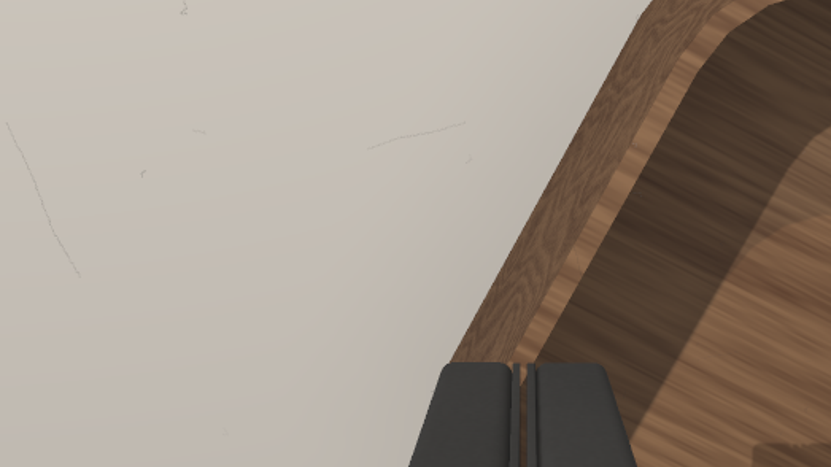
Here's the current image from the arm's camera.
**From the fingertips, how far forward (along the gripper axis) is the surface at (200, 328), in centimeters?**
14.9 cm.

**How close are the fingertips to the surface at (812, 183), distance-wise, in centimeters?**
16.3 cm.

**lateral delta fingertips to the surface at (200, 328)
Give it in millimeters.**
Left: 81 mm.

